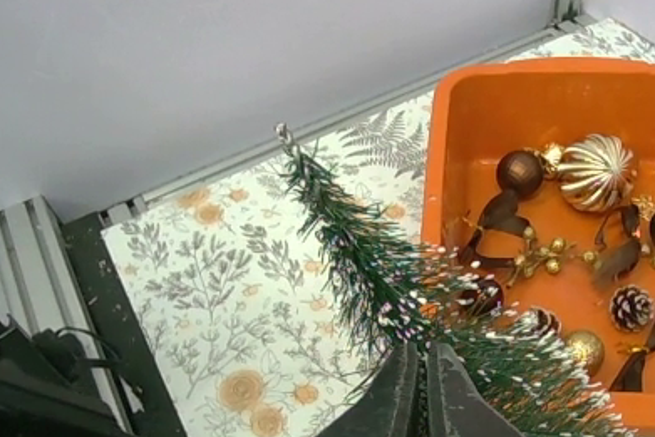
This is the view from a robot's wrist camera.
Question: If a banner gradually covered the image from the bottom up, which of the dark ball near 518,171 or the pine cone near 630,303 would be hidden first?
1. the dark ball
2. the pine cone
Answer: 2

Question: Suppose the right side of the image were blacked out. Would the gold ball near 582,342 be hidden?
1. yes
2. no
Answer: 1

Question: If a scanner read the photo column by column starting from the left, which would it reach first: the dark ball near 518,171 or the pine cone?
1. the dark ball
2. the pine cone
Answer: 1

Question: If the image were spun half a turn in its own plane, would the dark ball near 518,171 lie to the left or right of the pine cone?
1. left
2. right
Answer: 2

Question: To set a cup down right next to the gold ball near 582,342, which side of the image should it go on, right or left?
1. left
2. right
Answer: 2

